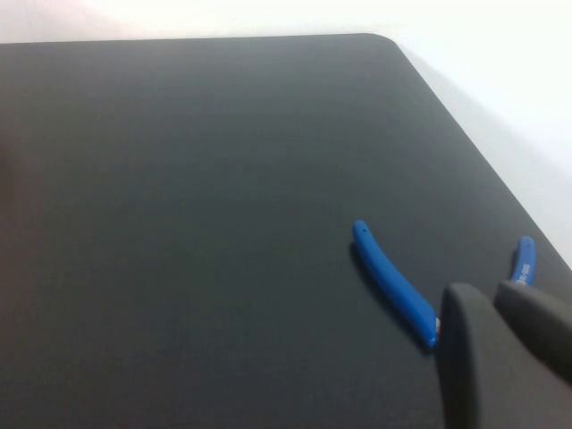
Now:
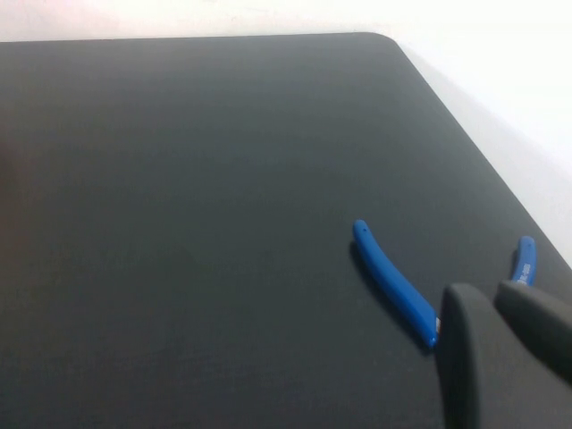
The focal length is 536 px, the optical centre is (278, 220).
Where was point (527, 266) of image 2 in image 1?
[527, 266]
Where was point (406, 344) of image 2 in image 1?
[406, 344]
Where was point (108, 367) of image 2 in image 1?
[109, 366]
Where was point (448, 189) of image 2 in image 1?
[448, 189]
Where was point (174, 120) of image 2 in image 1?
[175, 120]
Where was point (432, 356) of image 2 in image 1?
[432, 356]
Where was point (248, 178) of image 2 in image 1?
[249, 178]
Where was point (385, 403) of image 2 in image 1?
[385, 402]
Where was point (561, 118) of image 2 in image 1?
[561, 119]
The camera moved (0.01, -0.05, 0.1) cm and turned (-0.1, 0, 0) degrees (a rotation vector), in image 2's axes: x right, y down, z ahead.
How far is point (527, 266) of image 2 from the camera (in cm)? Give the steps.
In image 1: (527, 266)
Lens distortion: small
With the camera's turn undone = (527, 266) rotated by (0.1, 0, 0) degrees = (527, 265)
Parallax in y = 265 - 266 = -1 px, too small to triangulate
Depth ≈ 28.5 cm
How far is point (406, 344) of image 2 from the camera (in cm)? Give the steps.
In image 1: (406, 344)
Lens distortion: small
With the camera's turn undone = (406, 344) rotated by (0.1, 0, 0) degrees = (406, 343)
Parallax in y = 343 - 344 = -1 px, too small to triangulate
Depth ≈ 24.6 cm
